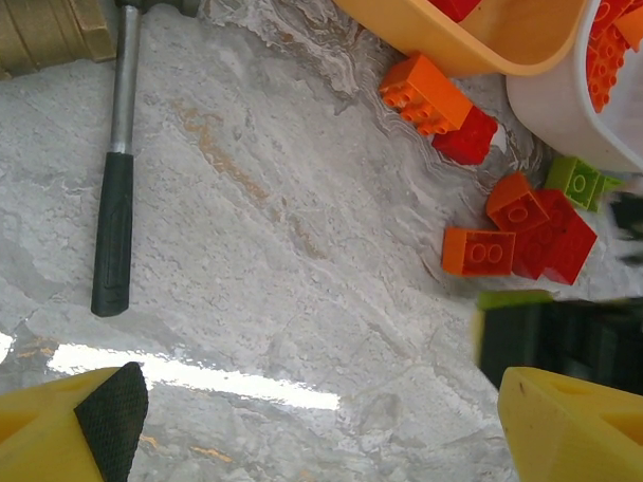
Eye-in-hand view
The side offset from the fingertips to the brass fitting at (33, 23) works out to 11.3cm left.
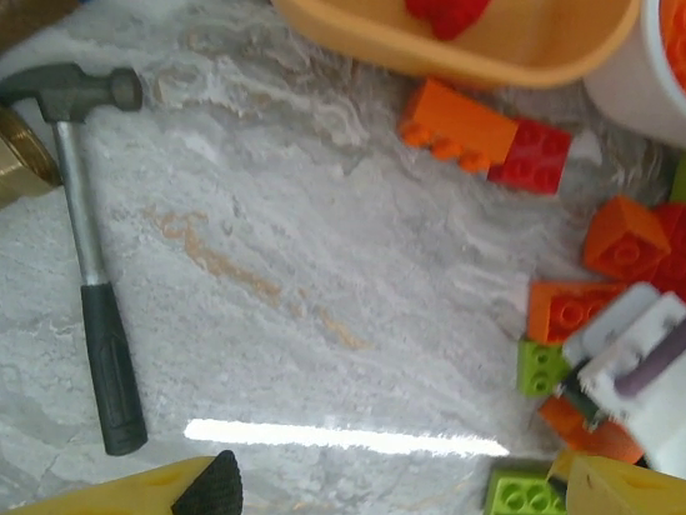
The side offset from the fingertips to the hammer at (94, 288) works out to 13.4cm left.
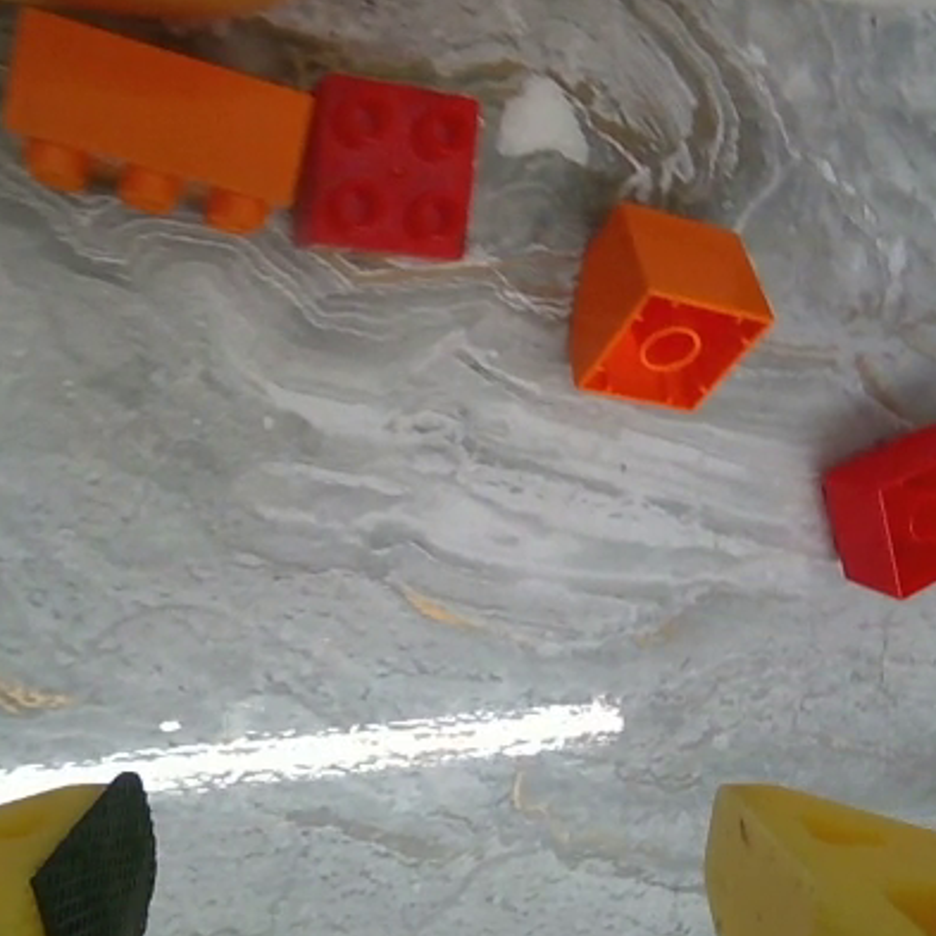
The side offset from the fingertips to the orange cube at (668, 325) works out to 5.2cm right.
